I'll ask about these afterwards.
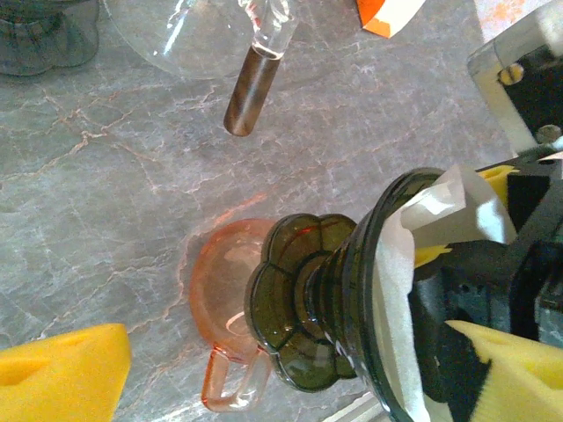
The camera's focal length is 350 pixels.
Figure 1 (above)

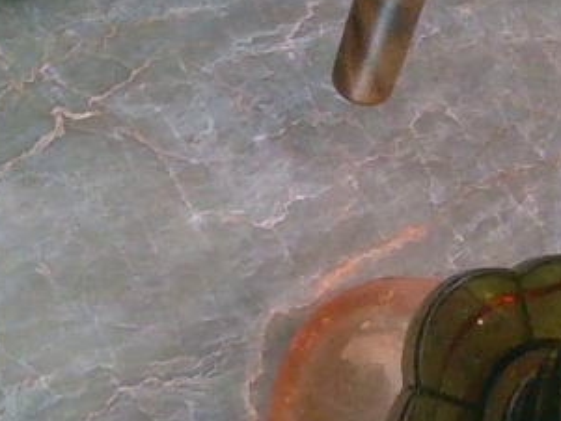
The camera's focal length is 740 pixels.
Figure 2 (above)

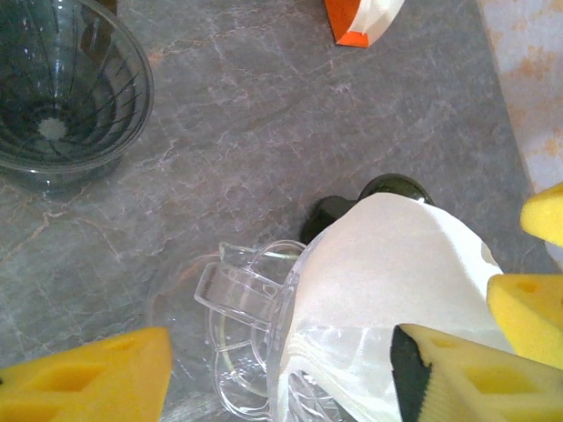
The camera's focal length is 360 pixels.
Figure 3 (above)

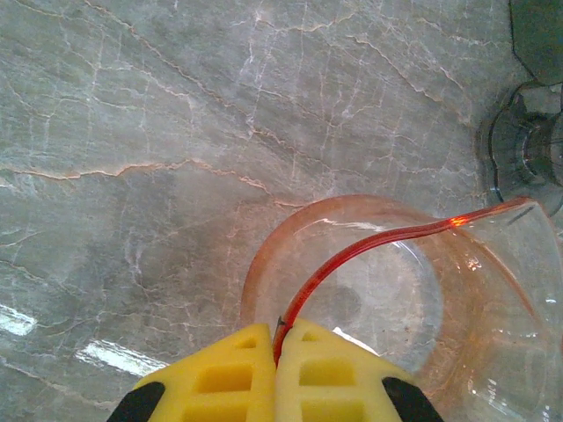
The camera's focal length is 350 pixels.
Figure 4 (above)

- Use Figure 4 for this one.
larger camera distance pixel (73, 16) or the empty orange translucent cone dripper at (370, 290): the empty orange translucent cone dripper at (370, 290)
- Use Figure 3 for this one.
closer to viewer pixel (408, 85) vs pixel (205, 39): pixel (205, 39)
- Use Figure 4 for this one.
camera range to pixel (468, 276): 23.2 centimetres
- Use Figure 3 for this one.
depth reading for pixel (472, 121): 53.1 centimetres
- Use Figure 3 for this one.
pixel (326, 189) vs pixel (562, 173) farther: pixel (562, 173)
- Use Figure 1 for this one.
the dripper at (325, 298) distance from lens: 14.9 centimetres
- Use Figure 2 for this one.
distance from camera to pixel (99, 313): 24.0 centimetres
